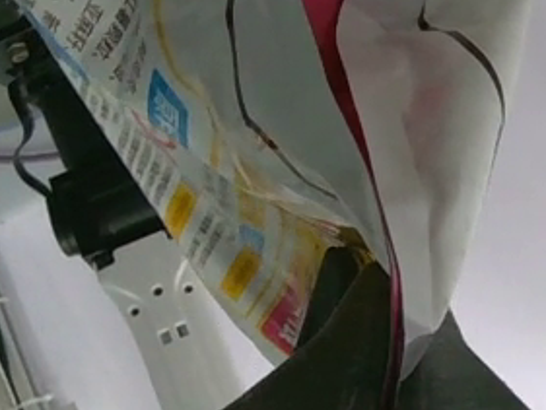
(1) Does the gap between the lens and point column 488, row 34 exceed 4 inches?
Solution: Yep.
(2) Camera distance of point column 381, row 131 in inches? Leave out the unit.
Solution: 5.3
(3) What is the depth value of point column 523, row 199 in inches? Leave out the unit.
Solution: 32.8
(4) I need to know if point column 500, row 201 is closer than 70 inches to the camera.
Solution: Yep.
(5) Report the depth value at point column 59, row 113. Use inches. Leave out the unit.
Solution: 23.2
(6) What distance separates point column 162, row 348 from the camera in inches? Leave out the unit.
Solution: 20.9
(7) How far away does point column 465, row 395 sit from the point where this was shot in inches? Leave out the unit.
Solution: 3.4
